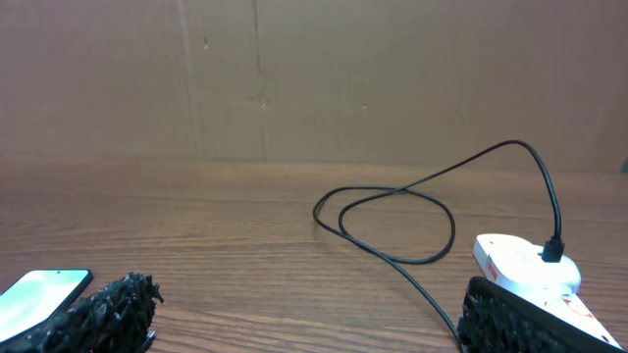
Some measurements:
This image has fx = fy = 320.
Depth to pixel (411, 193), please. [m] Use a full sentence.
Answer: The camera is separated from pixel (411, 193) by 0.516m.
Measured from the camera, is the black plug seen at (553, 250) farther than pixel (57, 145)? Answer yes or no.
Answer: no
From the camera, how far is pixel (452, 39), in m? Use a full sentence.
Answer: Pixel (452, 39) sits 0.520m from the camera.
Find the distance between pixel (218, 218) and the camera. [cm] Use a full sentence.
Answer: From the viewpoint of this photo, pixel (218, 218) is 46.4cm away.
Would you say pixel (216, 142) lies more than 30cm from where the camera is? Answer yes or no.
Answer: yes
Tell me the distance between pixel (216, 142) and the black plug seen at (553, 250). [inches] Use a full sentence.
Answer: The 3D distance between pixel (216, 142) and the black plug seen at (553, 250) comes to 22.3in.
